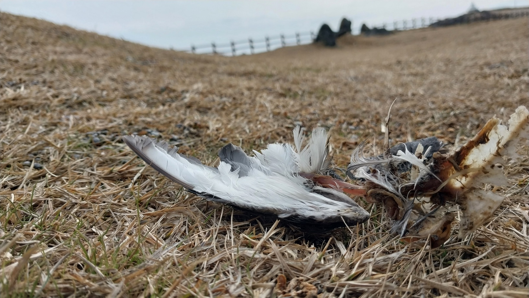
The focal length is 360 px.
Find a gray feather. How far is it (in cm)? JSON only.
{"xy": [236, 159], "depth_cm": 24.4}
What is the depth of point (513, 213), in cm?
20.8
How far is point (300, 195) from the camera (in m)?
0.197
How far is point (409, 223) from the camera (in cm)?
18.1
